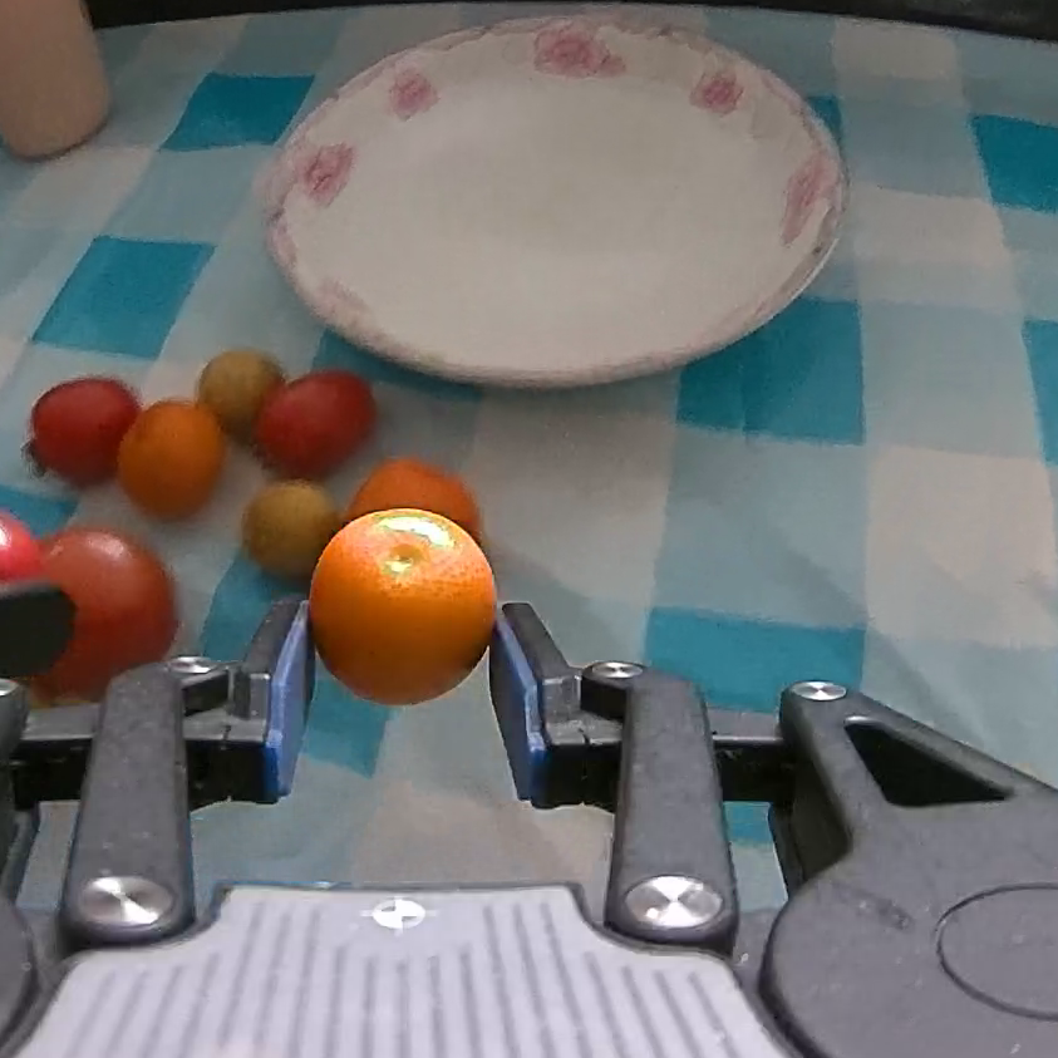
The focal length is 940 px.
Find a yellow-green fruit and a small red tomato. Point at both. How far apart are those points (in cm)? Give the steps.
Yellow-green fruit: pixel (290, 518), depth ~ 23.0 cm
Small red tomato: pixel (80, 422), depth ~ 25.9 cm
Offset in the image plane ~ 6.9 cm
Depth offset = 25.9 - 23.0 = 2.9 cm
Straight-line distance = sqrt(offset in the image plane**2 + depth offset**2) = sqrt(6.9**2 + 2.9**2) = 7.5 cm
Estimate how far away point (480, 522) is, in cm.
21.9
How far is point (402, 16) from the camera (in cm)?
40.4
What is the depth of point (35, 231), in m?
0.36
